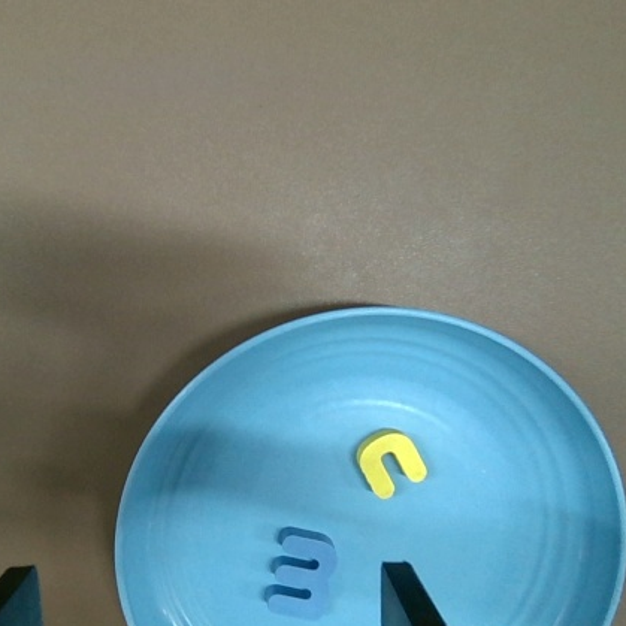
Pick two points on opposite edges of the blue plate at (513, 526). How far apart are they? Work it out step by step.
Actual size ≈ 19.1 cm
Opposite edges: (115, 556), (615, 464)
Size in the image = √((615 − 115)² + (556 − 464)²) = 508 px
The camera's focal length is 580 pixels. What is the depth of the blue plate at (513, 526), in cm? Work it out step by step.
Depth = focal length × actual size ÷ size in the image = 580 × 19.1 ÷ 508 = 21.8 cm
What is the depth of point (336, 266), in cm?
22.7
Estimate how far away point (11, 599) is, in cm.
13.0
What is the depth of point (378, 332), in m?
0.213
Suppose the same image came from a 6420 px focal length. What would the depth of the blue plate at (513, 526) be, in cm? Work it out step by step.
Depth = focal length × actual size ÷ size in the image = 6420 × 19.1 ÷ 508 = 241.4 cm
